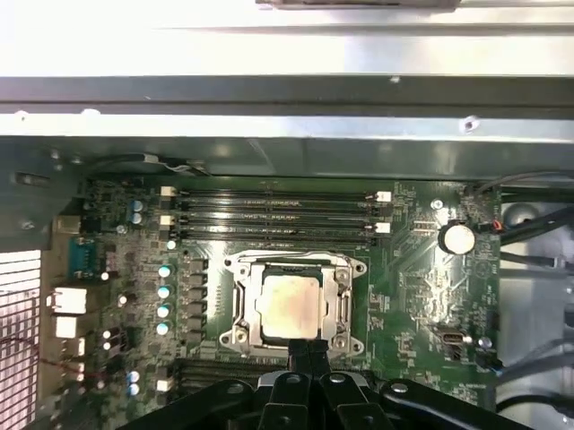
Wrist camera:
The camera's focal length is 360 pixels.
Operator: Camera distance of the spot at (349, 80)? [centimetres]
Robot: Maybe 10.4 centimetres.
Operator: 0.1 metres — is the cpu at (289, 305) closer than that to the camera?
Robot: No.
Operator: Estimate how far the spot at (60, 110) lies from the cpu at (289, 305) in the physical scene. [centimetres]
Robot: Approximately 18.0 centimetres.
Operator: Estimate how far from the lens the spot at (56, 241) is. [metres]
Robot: The spot at (56, 241) sits about 0.243 metres away.
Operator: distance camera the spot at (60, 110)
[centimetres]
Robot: Maybe 11.2 centimetres.
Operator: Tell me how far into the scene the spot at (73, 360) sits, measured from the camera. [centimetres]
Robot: That's 25.1 centimetres.
